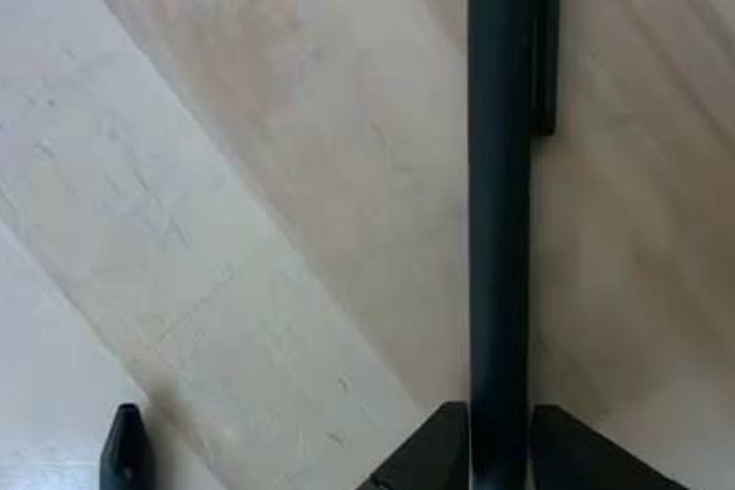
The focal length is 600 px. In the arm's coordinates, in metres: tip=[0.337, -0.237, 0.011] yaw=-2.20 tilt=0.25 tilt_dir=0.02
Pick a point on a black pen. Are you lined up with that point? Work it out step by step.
Black pen: pixel (499, 208)
Where the gripper would land: (501, 428)
Gap right in the picture ≈ 0.000 m
Gap up in the picture ≈ 0.039 m
Picture right, in the arm's axes = (cos(yaw), sin(yaw)) = (cos(-2.20), sin(-2.20)) = (-0.589, -0.808)
Picture up, in the arm's axes = (-sin(yaw), cos(yaw)) = (0.808, -0.589)
Move = gap right · picture right + gap up · picture up = 0.000 · (-0.589, -0.808) + 0.039 · (0.808, -0.589) = (0.032, -0.023) m
New position = tip + move = (0.337, -0.237) + (0.032, -0.023) = (0.369, -0.260) m
Length of the move = √(0.032² + (-0.023)²) = 0.039 m
Lined up (within 0.02 m)? 0.039 ≥ 0.02, so no
